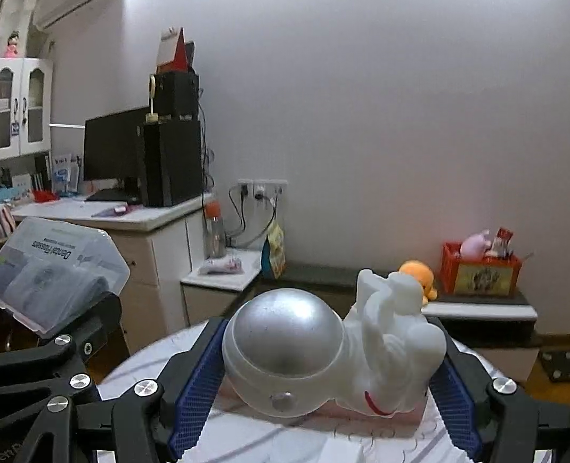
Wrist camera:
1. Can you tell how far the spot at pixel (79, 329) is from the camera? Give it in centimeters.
Estimated at 11.3 cm.
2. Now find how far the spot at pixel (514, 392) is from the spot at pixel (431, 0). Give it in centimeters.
The distance is about 158.2 cm.
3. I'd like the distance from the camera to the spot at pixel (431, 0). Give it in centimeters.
Maybe 107.8 cm.
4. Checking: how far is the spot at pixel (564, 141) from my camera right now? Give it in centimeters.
Close to 105.9 cm.
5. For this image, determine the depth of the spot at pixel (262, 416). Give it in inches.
Somewhere near 13.0 in.
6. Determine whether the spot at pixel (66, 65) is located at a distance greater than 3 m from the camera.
No.
